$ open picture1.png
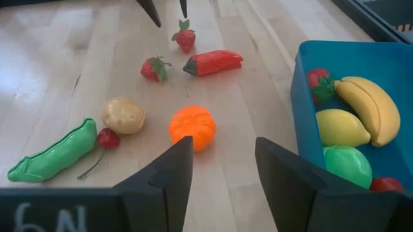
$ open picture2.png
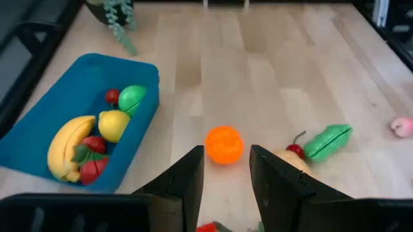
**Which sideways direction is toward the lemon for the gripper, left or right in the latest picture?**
left

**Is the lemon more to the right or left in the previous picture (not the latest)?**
right

